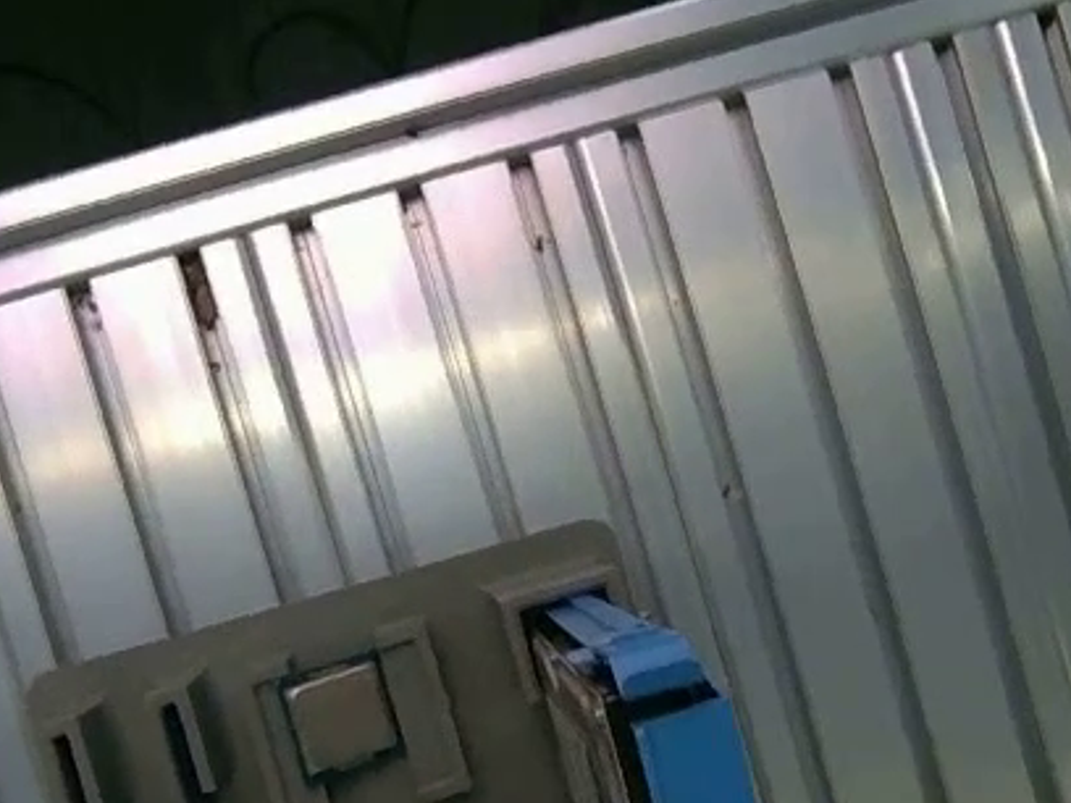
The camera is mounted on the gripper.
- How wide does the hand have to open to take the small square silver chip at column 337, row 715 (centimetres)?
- I'd put it at 3.2 cm.
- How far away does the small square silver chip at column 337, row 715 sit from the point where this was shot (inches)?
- Around 13.6 in.
